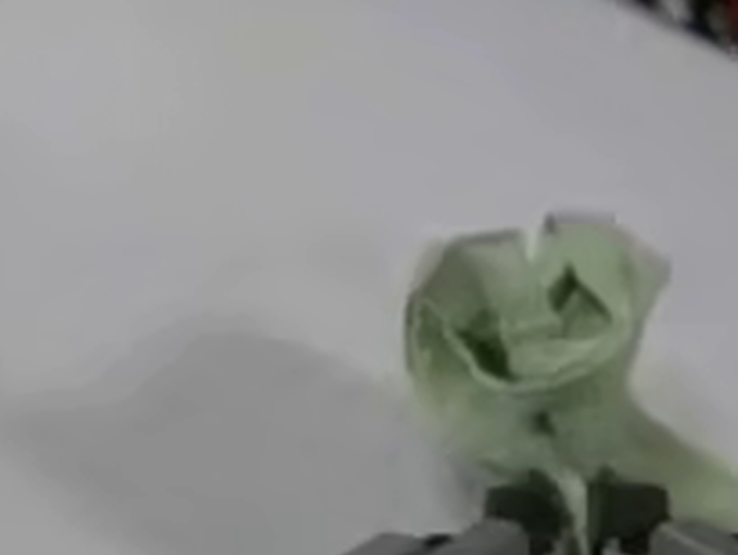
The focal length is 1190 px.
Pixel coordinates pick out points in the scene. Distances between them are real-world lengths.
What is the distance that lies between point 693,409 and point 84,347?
0.532 ft

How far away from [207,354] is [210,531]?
1.98 inches

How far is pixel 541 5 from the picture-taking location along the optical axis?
505 millimetres

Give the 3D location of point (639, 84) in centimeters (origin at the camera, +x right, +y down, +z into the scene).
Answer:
(11.2, -7.9, 47.7)

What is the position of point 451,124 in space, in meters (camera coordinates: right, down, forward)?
(0.029, -0.052, 0.401)

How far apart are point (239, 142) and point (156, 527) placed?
14.2cm

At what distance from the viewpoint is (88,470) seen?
9.71 inches

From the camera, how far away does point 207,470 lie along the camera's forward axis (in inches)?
10.06

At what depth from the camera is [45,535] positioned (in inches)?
9.14

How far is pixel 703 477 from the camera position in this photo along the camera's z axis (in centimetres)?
30.1

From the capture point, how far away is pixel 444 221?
355 millimetres

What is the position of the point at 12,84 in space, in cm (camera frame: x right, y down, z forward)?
(-9.7, -5.4, 33.9)

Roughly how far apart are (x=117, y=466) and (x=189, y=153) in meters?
0.116

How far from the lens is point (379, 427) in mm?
280

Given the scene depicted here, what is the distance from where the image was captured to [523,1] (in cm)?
50.3

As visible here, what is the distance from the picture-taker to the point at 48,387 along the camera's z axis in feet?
0.852
